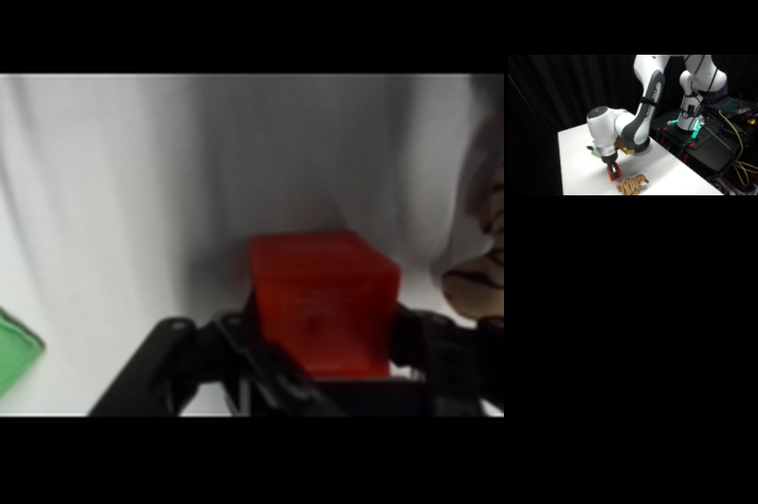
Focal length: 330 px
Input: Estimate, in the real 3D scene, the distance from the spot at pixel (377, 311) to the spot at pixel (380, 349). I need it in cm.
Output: 1.6
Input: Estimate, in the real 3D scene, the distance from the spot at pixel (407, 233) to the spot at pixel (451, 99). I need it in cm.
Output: 6.5
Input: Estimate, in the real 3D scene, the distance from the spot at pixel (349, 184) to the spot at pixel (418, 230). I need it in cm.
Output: 4.4
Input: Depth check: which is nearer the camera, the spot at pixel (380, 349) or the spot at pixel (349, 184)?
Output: spot at pixel (380, 349)
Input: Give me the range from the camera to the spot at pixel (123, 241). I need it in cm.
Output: 17.1
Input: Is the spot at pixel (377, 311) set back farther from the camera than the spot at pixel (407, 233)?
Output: No
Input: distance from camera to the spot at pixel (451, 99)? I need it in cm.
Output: 15.0
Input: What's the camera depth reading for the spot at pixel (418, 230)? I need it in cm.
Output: 16.9
